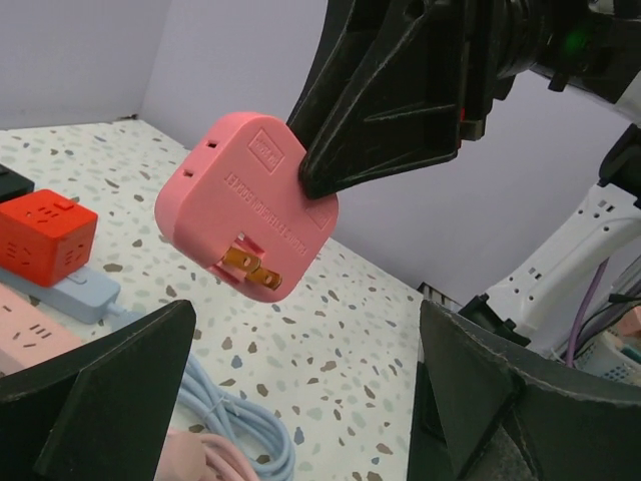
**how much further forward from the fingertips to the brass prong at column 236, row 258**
~5 mm

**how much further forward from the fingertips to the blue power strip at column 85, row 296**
~131 mm

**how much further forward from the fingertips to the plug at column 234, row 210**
~15 mm

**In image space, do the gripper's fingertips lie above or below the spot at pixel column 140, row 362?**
Above

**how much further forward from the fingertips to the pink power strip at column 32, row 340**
~70 mm

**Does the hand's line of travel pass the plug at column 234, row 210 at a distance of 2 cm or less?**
No

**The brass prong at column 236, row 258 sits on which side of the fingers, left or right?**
Left

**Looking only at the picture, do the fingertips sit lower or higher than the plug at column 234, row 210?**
Lower

